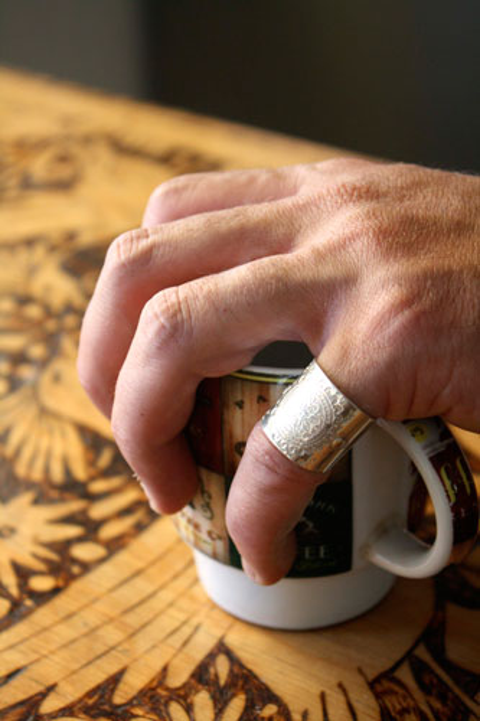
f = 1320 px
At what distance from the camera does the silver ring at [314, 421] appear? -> around 40.2 centimetres
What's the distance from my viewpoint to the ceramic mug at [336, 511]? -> around 44.2 centimetres
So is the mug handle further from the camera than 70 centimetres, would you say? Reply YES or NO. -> NO
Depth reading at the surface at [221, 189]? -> around 48.3 centimetres
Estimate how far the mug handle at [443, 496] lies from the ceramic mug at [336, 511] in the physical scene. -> around 4.1 centimetres
